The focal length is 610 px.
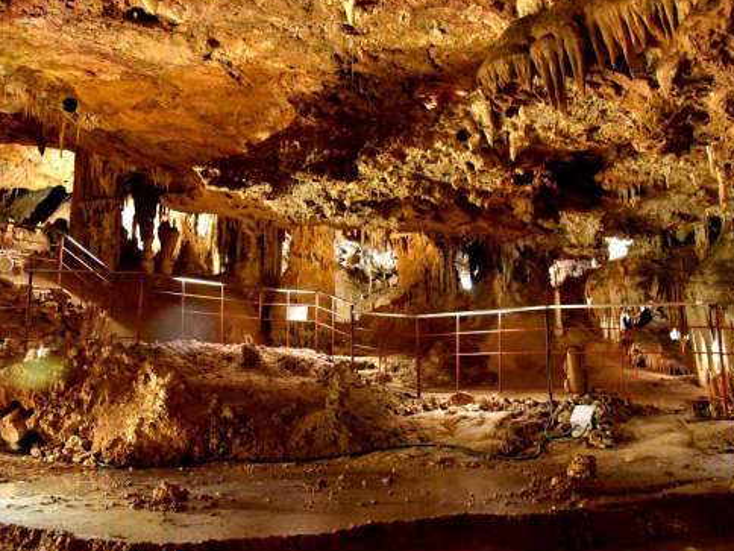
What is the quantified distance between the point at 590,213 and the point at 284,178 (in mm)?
6003

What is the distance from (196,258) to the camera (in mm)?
16926

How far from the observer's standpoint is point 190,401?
7753mm

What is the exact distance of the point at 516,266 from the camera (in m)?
18.5

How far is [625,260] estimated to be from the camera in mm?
14593

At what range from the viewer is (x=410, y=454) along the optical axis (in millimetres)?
7751

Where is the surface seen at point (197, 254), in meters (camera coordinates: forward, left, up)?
(16.84, 4.59, 0.59)

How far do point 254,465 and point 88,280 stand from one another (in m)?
7.87

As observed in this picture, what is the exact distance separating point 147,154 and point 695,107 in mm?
9068

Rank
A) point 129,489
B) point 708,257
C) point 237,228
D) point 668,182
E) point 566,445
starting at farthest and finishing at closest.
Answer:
point 237,228 > point 708,257 > point 668,182 > point 566,445 > point 129,489

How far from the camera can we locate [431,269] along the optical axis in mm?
19026

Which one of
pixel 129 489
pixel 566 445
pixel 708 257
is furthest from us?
pixel 708 257

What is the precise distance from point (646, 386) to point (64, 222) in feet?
59.6

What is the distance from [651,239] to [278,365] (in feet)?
31.1

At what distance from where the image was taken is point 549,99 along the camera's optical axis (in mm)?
6867

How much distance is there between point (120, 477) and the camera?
21.7 ft

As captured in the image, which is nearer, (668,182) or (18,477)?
(18,477)

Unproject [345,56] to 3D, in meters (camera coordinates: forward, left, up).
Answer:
(7.12, 0.26, 2.56)

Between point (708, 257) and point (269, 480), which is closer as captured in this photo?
point (269, 480)

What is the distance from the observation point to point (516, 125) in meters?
8.19

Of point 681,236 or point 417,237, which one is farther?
point 417,237

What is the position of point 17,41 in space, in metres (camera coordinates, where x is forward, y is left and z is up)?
(7.24, 4.07, 2.73)

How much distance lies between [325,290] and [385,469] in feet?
33.7
